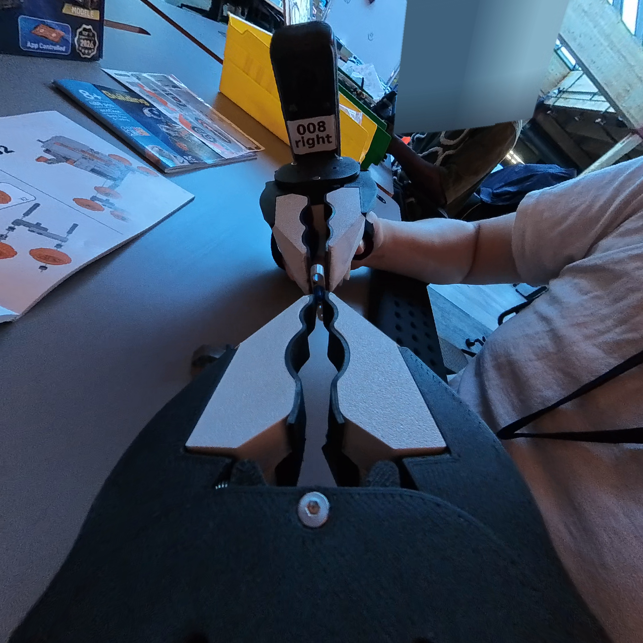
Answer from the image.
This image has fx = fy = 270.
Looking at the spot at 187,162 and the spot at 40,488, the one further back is the spot at 187,162.
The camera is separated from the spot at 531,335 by 286mm.
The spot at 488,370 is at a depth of 307mm.
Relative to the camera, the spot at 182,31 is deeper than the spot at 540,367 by 374mm.
